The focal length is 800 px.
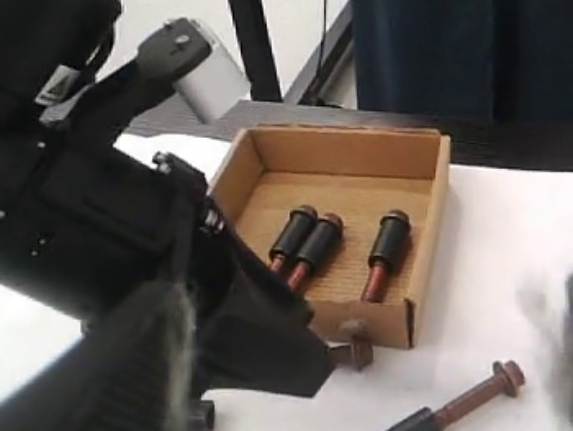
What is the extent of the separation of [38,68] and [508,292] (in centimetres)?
31.8

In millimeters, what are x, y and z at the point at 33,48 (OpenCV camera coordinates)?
(-84, -56, 274)

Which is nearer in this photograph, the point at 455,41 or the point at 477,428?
the point at 477,428

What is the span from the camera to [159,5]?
96.29 inches

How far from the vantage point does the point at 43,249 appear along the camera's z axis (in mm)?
292

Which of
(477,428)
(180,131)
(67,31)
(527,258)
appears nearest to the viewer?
(67,31)

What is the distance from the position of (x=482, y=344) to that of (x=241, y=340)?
0.191m

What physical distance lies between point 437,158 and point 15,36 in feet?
1.062

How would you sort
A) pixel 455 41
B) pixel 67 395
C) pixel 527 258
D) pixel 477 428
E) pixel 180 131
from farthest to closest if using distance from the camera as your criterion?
1. pixel 455 41
2. pixel 180 131
3. pixel 527 258
4. pixel 477 428
5. pixel 67 395

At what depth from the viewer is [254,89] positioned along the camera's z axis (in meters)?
1.686

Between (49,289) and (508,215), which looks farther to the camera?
(508,215)

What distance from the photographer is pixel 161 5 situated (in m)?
2.444

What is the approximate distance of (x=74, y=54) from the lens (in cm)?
28.3

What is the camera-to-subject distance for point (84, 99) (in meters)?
0.297

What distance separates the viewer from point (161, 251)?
30.6cm

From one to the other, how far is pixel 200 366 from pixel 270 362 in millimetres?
29

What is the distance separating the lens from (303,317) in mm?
373

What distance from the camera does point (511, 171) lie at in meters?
0.568

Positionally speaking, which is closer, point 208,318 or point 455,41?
point 208,318

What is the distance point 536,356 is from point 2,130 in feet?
1.013

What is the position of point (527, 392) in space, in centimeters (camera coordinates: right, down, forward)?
(12.9, 9.4, 43.6)

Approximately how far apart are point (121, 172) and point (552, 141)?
15.01 inches

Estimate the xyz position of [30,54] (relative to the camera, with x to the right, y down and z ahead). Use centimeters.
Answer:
(-8.5, -5.4, 27.5)
